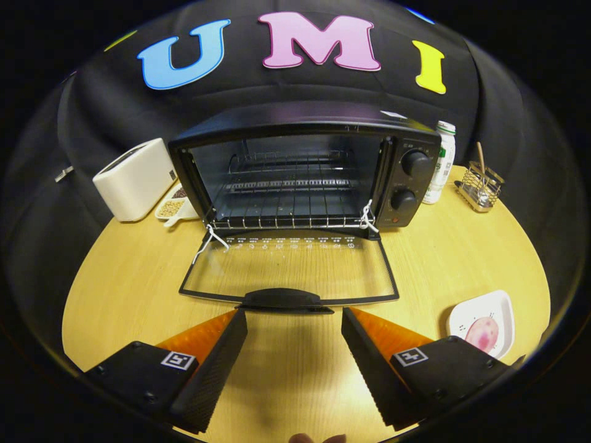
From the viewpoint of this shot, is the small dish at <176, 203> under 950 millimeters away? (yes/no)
Yes.
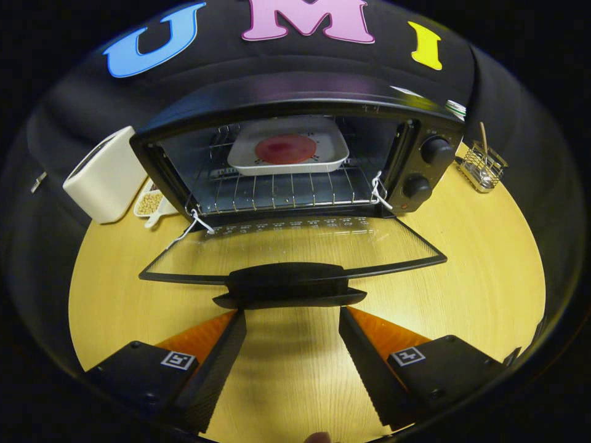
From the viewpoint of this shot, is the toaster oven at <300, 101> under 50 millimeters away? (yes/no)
No.
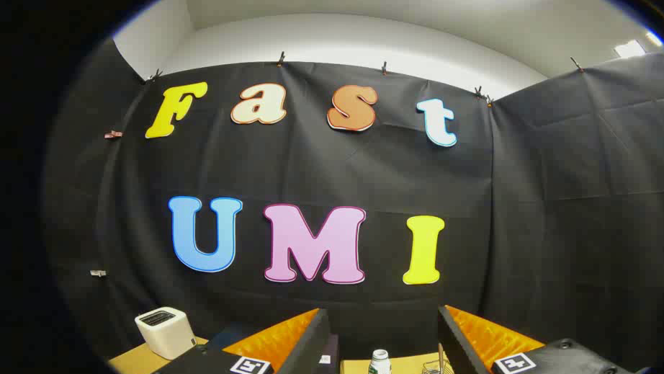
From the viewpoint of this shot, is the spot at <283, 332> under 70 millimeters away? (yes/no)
No.
